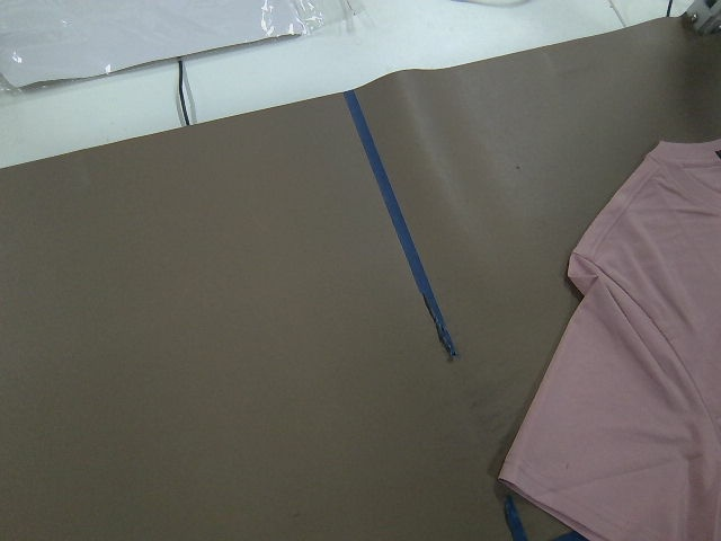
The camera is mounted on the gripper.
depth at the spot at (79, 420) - 36.5 centimeters.
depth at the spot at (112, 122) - 54.7 centimeters.
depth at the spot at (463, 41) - 62.9 centimeters.
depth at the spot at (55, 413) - 36.5 centimeters.
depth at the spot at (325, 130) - 45.8 centimeters.
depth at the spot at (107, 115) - 54.9 centimeters.
